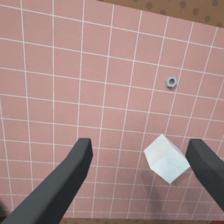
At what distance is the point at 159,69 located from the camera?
6.69 inches

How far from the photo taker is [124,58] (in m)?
0.168

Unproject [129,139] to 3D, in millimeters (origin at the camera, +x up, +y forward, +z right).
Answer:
(-43, 201, 27)

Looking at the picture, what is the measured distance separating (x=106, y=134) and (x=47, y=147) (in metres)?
0.090

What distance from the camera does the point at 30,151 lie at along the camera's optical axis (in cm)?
21.0

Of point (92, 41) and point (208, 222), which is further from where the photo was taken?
point (208, 222)

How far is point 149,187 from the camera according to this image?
228mm

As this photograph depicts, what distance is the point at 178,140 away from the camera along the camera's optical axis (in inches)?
7.88

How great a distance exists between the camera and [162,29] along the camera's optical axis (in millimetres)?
157

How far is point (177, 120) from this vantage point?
190 millimetres

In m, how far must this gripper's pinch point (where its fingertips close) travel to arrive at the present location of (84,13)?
0.162

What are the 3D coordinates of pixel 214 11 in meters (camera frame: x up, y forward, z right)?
(0.127, 0.151, 0.129)

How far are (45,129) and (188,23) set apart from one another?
238mm

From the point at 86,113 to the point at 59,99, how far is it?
0.040 metres

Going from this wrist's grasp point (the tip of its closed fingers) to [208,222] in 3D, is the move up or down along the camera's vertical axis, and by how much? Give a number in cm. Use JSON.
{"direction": "down", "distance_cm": 21.1}

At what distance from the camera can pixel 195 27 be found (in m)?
0.154

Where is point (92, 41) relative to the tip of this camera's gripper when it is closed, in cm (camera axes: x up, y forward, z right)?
(11.4, 6.9, -4.4)

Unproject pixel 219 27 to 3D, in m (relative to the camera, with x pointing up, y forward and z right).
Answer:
(0.109, 0.153, 0.138)

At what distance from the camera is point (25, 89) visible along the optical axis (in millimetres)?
184

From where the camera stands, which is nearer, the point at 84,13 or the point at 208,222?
the point at 84,13

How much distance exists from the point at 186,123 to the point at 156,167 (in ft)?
0.276

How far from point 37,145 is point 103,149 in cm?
9.6

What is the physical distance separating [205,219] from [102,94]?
0.330 metres
